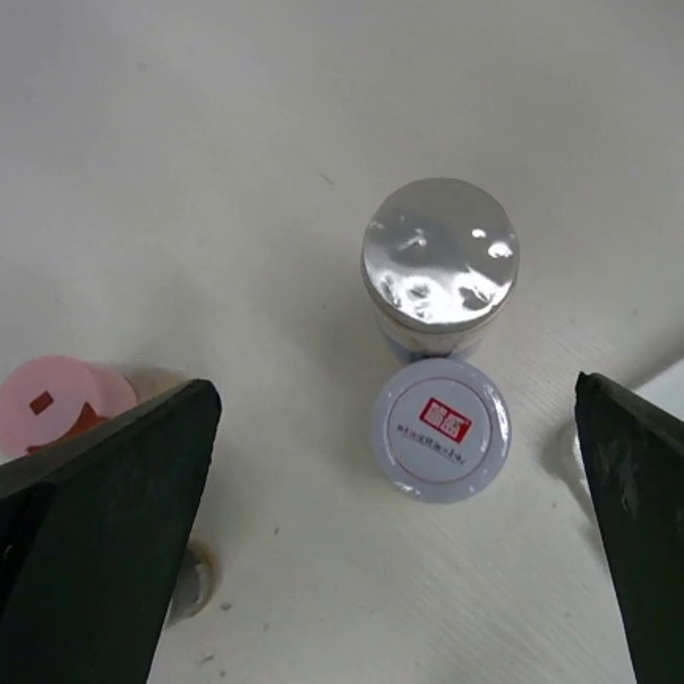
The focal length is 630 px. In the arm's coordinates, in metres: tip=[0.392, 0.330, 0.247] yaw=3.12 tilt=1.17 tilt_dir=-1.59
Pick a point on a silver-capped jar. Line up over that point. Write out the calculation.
Silver-capped jar: at (439, 250)
Going straight down, the gripper lands at: (404, 437)
Gap right in the picture ≈ 0.015 m
Gap up in the picture ≈ 0.060 m
Picture right, in the arm's axes = (cos(yaw), sin(yaw)) = (cos(3.12), sin(3.12)) = (-1.000, 0.022)
Picture up, in the arm's axes = (-sin(yaw), cos(yaw)) = (-0.022, -1.000)
Move = gap right * picture right + gap up * picture up = 0.015 * (-1.000, 0.022) + 0.060 * (-0.022, -1.000) = (-0.016, -0.060) m
New position = tip + move = (0.392, 0.330) + (-0.016, -0.060) = (0.376, 0.270) m
Distance to move = sqrt((-0.016)^2 + (-0.060)^2) = 0.062 m
Lined up before moving (within 0.02 m)? 0.062 >= 0.02, so no
